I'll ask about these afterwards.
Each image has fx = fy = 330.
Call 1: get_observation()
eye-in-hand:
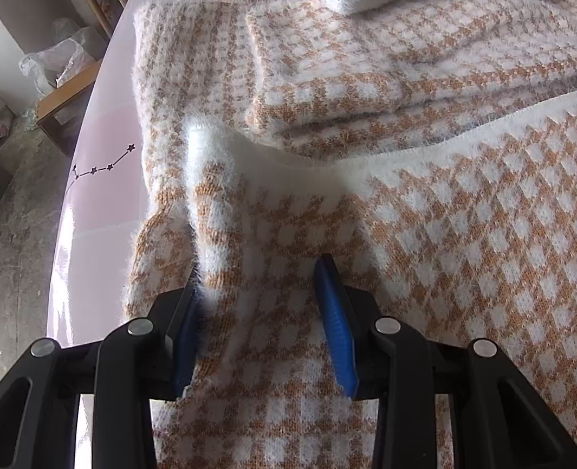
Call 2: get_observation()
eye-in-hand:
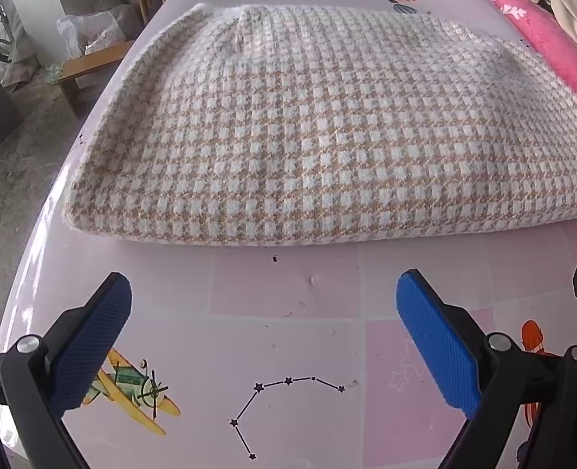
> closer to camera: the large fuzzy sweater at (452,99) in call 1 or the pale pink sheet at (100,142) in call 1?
large fuzzy sweater
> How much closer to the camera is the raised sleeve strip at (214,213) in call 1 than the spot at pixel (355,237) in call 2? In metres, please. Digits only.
0.104
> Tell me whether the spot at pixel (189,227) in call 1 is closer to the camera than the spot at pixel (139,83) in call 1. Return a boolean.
True
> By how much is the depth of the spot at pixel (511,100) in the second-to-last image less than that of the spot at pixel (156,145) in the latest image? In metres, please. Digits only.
0.092
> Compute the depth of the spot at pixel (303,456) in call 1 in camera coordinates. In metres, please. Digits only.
0.093
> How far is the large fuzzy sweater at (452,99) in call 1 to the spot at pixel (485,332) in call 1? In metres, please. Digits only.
0.101
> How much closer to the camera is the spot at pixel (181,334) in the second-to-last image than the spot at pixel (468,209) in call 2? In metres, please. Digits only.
0.114
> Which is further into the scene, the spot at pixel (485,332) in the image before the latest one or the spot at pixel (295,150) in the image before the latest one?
spot at pixel (295,150) in the image before the latest one
